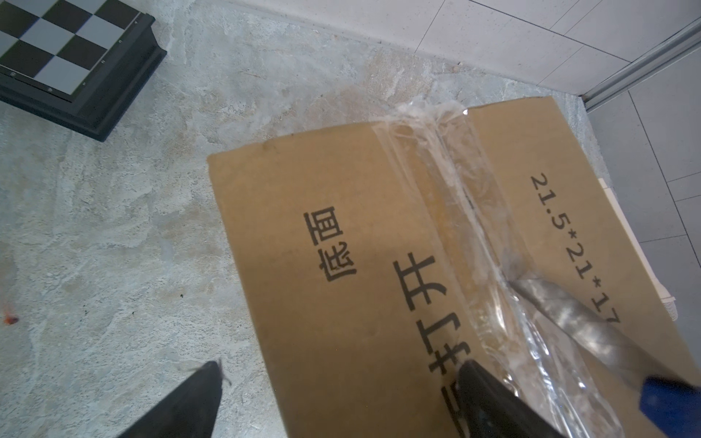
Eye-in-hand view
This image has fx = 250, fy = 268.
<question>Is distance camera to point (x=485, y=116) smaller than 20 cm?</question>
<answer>Yes.</answer>
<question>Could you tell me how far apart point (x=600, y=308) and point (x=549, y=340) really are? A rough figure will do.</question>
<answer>4 cm.</answer>
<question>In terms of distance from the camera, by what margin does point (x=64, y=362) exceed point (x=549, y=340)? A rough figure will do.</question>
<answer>9 cm.</answer>
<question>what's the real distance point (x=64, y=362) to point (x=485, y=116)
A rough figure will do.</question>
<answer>35 cm.</answer>
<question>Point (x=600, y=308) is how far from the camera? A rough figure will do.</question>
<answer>12 cm.</answer>
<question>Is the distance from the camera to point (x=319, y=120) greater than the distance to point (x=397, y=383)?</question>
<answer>Yes.</answer>
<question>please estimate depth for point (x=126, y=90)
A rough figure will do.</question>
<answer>25 cm.</answer>
